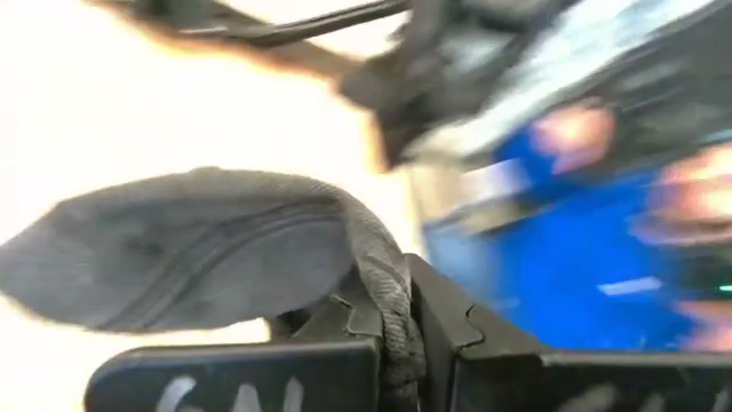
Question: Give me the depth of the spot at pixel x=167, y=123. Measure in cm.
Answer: Approx. 43.7cm.

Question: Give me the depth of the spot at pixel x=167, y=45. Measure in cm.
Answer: Approx. 48.3cm.

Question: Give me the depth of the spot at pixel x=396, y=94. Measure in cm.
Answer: Approx. 36.2cm.

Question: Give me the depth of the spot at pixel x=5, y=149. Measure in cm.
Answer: Approx. 32.4cm.

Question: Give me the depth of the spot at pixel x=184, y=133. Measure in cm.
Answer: Approx. 44.6cm.

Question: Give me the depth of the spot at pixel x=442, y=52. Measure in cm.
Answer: Approx. 34.1cm.

